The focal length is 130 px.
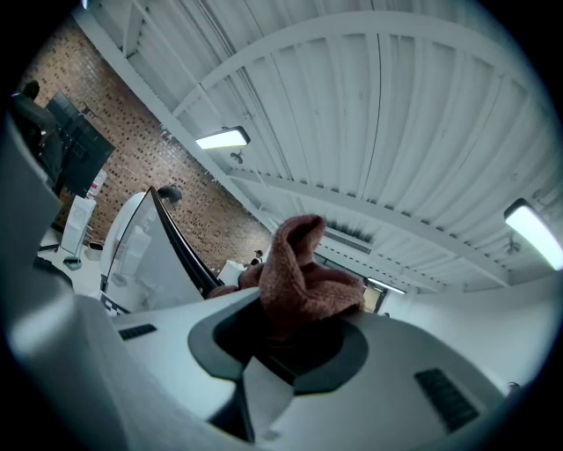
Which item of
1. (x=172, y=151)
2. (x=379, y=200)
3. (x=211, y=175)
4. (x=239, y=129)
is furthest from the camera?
(x=211, y=175)

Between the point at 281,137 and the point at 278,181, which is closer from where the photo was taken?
the point at 281,137

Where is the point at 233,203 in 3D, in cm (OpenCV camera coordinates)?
(-116.3, -51.7, 321.2)

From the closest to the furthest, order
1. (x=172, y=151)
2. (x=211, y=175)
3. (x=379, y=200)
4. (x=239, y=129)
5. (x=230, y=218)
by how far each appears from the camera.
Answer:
(x=239, y=129), (x=379, y=200), (x=172, y=151), (x=211, y=175), (x=230, y=218)

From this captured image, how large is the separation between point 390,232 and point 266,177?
2195 mm

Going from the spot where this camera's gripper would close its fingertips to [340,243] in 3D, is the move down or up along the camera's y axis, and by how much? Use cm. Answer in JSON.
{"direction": "down", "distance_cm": 30.1}

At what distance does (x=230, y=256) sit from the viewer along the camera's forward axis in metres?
3.767

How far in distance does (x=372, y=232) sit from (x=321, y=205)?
98.7cm

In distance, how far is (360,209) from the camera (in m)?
1.447

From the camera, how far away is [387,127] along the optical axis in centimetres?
64.6

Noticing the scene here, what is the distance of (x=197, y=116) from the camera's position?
155.4 centimetres

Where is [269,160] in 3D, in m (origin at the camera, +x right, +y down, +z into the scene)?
(-0.151, -0.923, 1.841)

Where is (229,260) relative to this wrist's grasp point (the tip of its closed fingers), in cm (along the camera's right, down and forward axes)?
(-152.1, 105.2, 367.9)

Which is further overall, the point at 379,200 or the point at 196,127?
the point at 196,127

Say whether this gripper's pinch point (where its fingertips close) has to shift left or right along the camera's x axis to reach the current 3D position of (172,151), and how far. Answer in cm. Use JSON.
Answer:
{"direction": "left", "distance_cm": 180.5}

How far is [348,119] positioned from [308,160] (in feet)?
2.264

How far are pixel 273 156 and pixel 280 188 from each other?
516mm

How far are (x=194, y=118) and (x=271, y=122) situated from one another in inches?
60.91

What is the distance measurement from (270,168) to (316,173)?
79.8 cm

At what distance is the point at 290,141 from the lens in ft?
4.275

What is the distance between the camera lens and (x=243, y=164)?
2349mm

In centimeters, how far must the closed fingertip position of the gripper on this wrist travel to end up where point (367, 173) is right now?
142.1

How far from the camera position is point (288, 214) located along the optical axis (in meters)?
3.395

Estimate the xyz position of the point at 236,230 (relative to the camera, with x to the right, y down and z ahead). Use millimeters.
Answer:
(-1225, 189, 3619)

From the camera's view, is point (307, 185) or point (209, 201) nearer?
point (307, 185)

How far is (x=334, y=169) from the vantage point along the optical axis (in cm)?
133.0

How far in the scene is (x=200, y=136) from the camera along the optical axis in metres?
1.969
